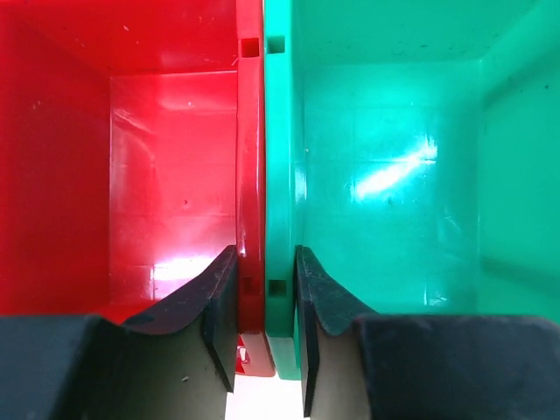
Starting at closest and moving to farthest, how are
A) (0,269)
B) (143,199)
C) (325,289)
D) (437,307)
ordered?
(325,289), (0,269), (437,307), (143,199)

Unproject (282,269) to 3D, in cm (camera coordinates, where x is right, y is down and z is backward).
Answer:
(0.0, 1.9, -12.1)

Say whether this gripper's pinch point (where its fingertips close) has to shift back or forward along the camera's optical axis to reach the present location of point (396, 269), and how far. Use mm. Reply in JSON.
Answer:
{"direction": "forward", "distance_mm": 51}

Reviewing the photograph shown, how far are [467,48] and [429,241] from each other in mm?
114

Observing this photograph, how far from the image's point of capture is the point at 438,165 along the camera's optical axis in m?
0.203

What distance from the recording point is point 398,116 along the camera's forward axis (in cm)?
20.7

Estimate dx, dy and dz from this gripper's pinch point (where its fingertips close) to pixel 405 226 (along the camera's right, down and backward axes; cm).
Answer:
(7.8, -1.0, -5.2)

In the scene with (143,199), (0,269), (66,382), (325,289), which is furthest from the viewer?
(143,199)

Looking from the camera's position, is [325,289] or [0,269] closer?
[325,289]

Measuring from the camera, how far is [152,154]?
8.80 inches

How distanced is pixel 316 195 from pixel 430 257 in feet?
0.253

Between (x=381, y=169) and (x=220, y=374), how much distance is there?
15.3 centimetres

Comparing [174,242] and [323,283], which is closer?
[323,283]

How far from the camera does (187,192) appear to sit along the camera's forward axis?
21.6 centimetres

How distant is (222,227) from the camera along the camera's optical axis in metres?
0.210

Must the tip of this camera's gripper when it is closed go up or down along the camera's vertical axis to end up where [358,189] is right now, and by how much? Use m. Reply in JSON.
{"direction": "up", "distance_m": 0.031}

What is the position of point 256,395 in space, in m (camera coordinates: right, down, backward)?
(-0.016, 0.111, -0.210)

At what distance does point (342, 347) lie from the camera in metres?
0.043

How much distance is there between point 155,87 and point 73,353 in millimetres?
225

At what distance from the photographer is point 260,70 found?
126 mm

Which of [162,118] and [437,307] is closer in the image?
[437,307]

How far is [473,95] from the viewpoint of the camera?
0.667 feet

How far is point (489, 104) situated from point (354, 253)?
119 mm

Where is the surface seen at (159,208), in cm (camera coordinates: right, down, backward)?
(-7.9, -0.4, -21.9)

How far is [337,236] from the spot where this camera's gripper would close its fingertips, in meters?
0.065

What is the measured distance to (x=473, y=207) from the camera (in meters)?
0.202
